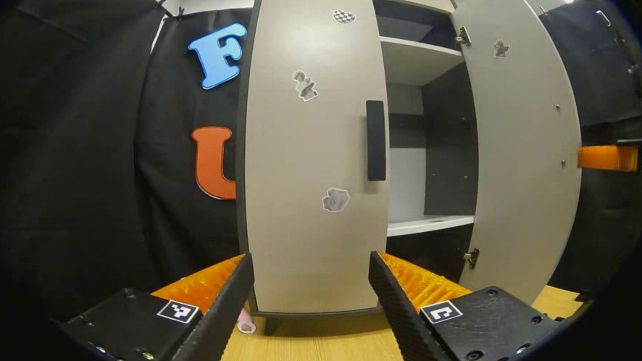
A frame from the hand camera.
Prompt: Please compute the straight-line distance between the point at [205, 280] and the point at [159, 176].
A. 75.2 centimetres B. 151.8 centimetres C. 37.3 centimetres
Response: A. 75.2 centimetres

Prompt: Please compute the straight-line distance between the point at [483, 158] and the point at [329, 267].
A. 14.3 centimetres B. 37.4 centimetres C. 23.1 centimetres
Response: B. 37.4 centimetres

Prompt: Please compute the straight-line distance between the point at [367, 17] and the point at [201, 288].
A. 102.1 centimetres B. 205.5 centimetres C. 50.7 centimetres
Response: C. 50.7 centimetres

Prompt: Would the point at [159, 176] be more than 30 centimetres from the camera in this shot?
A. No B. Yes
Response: B. Yes

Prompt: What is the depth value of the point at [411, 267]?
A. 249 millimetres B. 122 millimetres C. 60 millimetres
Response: B. 122 millimetres

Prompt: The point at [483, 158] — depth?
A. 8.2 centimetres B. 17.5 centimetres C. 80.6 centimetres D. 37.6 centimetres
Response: D. 37.6 centimetres

